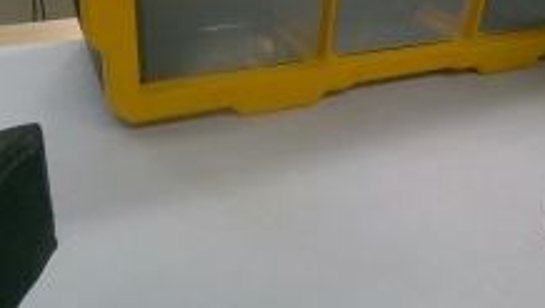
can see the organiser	1
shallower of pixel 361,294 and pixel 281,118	Pixel 361,294
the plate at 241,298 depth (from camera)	Plate not found
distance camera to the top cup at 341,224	Top cup not found
